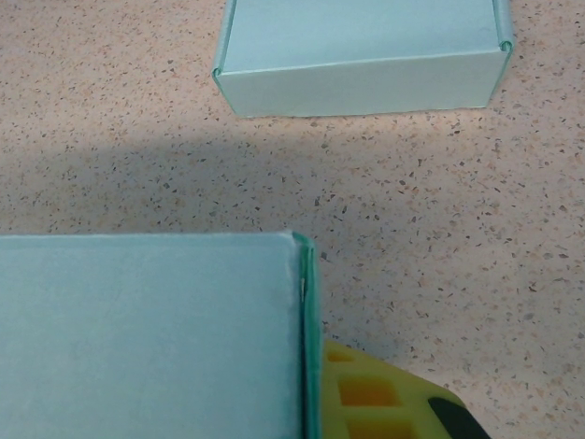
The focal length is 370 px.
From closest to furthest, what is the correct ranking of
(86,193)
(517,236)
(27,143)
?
(517,236)
(86,193)
(27,143)

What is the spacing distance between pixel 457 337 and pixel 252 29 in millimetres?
195

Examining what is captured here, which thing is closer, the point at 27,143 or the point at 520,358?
the point at 520,358

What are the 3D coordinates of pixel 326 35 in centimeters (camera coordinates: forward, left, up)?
(19.4, -1.8, 9.8)

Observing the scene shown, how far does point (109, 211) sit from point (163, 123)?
70mm

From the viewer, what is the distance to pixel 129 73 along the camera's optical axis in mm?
279

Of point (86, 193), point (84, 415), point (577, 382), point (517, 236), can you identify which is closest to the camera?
point (84, 415)

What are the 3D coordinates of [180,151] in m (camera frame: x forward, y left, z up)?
(0.241, 0.073, 0.044)

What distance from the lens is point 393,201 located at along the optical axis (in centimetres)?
19.7

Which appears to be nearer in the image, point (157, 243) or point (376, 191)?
point (157, 243)

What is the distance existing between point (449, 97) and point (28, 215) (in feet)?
0.92

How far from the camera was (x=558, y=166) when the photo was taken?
0.609 ft

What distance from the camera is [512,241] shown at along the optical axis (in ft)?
0.58

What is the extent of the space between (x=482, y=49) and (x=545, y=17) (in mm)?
91

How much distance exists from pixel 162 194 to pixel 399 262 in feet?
0.49

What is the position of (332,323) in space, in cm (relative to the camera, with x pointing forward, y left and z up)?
(18.1, -2.0, -5.2)

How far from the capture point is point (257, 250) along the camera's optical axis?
62mm

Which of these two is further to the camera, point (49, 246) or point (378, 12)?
point (378, 12)

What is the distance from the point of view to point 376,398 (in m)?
0.07

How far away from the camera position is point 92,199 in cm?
24.2

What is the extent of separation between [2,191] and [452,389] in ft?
1.03

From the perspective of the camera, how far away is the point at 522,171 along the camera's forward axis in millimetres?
189

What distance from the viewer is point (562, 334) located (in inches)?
6.23
